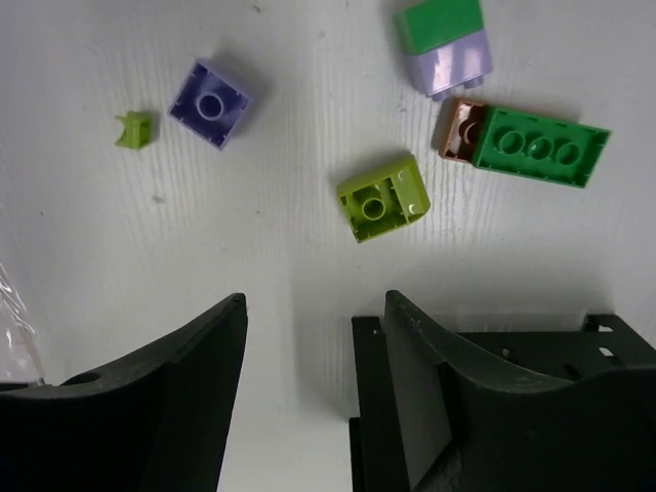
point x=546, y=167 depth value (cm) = 22.1
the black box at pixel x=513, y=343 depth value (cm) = 25.5
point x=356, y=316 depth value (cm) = 28.2
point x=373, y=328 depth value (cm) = 26.9
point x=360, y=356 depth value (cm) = 24.8
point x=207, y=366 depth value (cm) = 10.1
